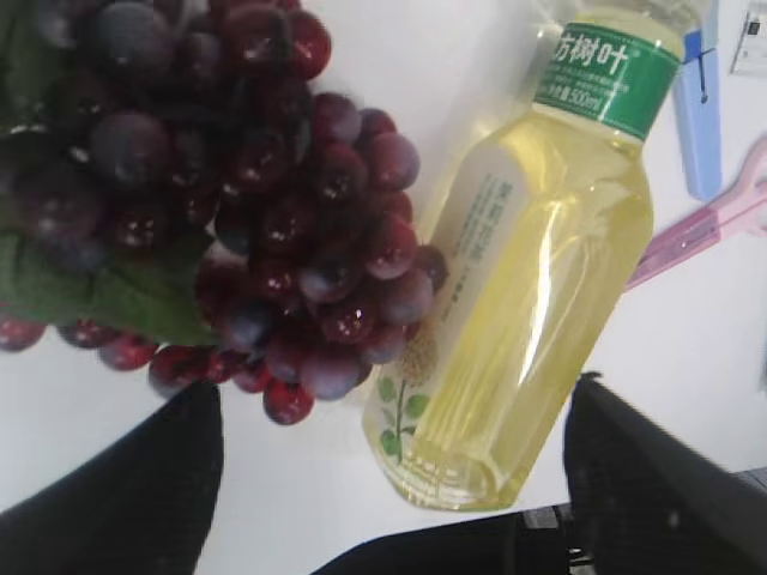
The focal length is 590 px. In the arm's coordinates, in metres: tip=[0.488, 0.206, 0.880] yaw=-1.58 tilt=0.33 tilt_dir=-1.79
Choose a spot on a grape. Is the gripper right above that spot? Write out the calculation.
Grape: pixel (409, 296)
Where the gripper would land: (330, 299)
Offset right in the image ≈ 0.026 m
Offset up in the image ≈ -0.005 m
Image right, in the arm's axes = (cos(yaw), sin(yaw)) = (cos(-1.58), sin(-1.58)) = (-0.009, -1.000)
Image up, in the arm's axes = (-sin(yaw), cos(yaw)) = (1.000, -0.009)
Move = offset right × image right + offset up × image up = 0.026 × (-0.009, -1.000) + (-0.005) × (1.000, -0.009) = (-0.005, -0.026) m
Target = tip + move = (0.488, 0.206) + (-0.005, -0.026) = (0.483, 0.180) m
Distance to move = √((-0.005)² + (-0.026)²) = 0.026 m
Lined up (within 0.02 m)? 0.026 ≥ 0.02, so no
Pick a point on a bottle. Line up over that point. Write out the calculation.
Bottle: pixel (544, 230)
Where the gripper would land: (330, 299)
Offset right in the image ≈ 0.072 m
Offset up in the image ≈ 0.012 m
Image right, in the arm's axes = (cos(yaw), sin(yaw)) = (cos(-1.58), sin(-1.58)) = (-0.009, -1.000)
Image up, in the arm's axes = (-sin(yaw), cos(yaw)) = (1.000, -0.009)
Move = offset right × image right + offset up × image up = 0.072 × (-0.009, -1.000) + 0.012 × (1.000, -0.009) = (0.011, -0.072) m
Target = tip + move = (0.488, 0.206) + (0.011, -0.072) = (0.499, 0.134) m
Distance to move = √(0.011² + (-0.072)²) = 0.073 m
Already lined up (within 0.02 m)? 0.073 ≥ 0.02, so no
